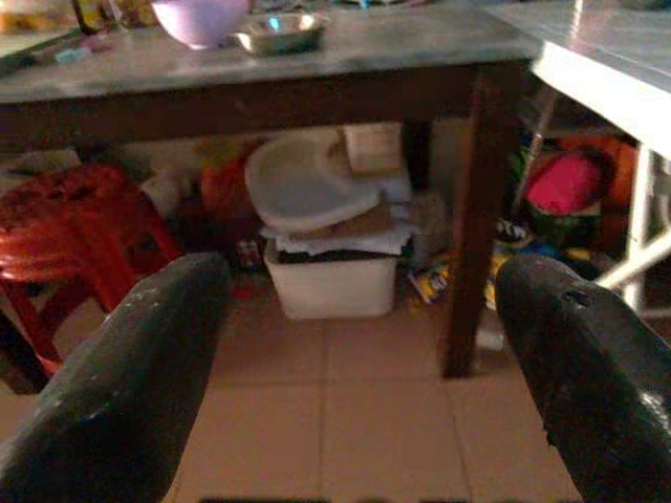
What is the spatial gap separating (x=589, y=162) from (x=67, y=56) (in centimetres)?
101.9

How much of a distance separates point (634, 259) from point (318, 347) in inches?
26.03

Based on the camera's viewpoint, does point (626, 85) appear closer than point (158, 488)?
No

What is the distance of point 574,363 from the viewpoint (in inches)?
2.79

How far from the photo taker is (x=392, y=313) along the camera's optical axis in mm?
1077

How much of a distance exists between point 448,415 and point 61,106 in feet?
2.756

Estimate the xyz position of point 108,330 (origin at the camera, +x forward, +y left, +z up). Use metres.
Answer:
(0.065, 0.036, -0.012)

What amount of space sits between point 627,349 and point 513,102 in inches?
21.42

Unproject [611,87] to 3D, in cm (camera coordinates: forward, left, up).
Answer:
(36.5, -23.3, 14.1)

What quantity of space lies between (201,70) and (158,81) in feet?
0.173

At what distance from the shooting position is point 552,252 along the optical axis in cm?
90.1

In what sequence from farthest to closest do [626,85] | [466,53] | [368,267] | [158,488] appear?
[368,267] → [466,53] → [626,85] → [158,488]

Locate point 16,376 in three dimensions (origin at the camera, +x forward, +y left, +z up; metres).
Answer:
(0.932, 0.721, -0.279)

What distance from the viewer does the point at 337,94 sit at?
0.523 meters

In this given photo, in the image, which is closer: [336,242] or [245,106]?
[245,106]

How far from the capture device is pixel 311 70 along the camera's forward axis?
49.7 cm

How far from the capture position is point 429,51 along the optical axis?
0.494 m

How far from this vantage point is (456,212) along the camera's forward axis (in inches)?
27.10

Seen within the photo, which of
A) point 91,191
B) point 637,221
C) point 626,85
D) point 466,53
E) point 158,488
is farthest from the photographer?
point 91,191

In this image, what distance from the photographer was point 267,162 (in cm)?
109.1

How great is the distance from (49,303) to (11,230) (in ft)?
0.986

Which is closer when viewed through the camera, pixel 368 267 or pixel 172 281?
pixel 172 281

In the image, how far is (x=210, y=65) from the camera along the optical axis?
0.524 m
